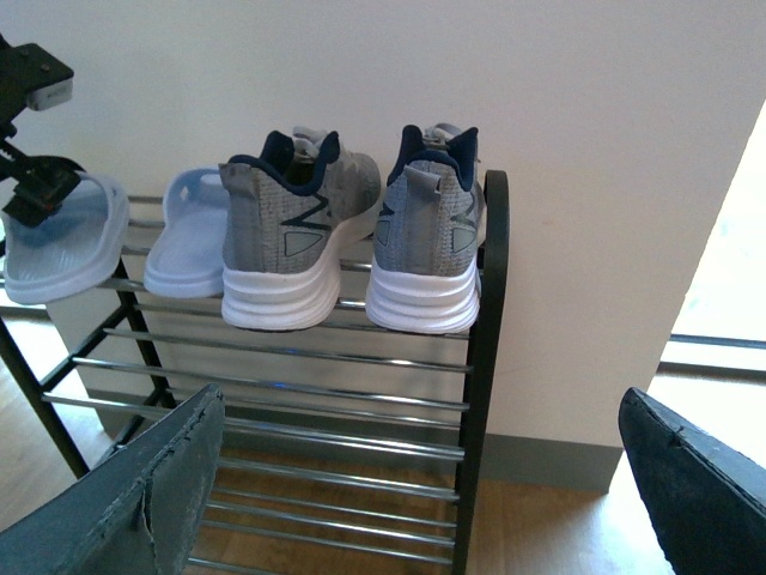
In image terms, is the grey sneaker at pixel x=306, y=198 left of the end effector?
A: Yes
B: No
A: Yes
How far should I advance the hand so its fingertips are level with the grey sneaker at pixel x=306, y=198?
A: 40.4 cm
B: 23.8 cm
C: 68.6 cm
B: 23.8 cm
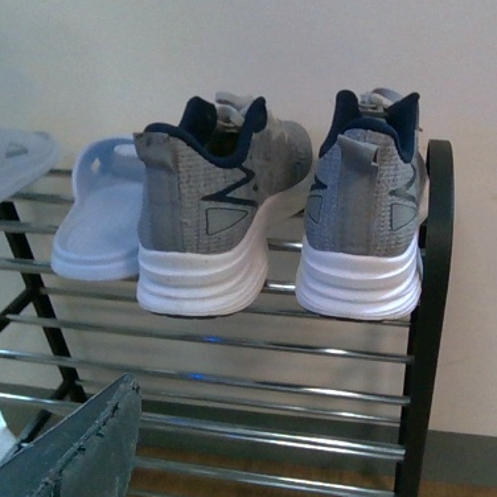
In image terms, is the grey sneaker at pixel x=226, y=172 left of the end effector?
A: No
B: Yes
B: Yes
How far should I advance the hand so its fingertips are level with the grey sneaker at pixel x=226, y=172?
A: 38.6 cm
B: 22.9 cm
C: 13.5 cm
B: 22.9 cm
